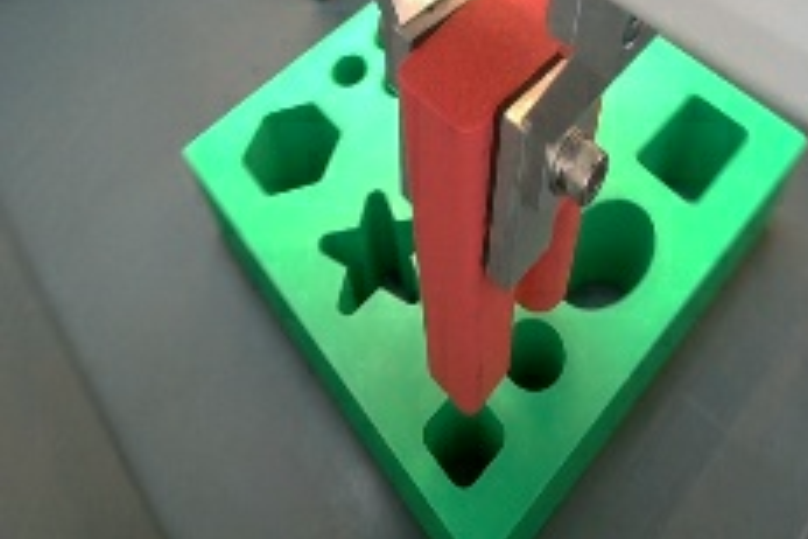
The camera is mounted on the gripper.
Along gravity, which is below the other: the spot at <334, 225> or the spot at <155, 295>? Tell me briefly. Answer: It's the spot at <155, 295>.
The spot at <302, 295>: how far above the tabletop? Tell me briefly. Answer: Its height is 1.9 in.
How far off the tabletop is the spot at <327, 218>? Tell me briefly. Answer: It's 1.9 in up.
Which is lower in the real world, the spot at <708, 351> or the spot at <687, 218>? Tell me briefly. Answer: The spot at <708, 351> is lower.
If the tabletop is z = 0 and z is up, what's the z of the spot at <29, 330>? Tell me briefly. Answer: Its height is 0.8 in.
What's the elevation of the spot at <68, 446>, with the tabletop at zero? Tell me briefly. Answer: Its height is 1.0 in.
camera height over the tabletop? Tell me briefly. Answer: The camera is at 9.9 in.
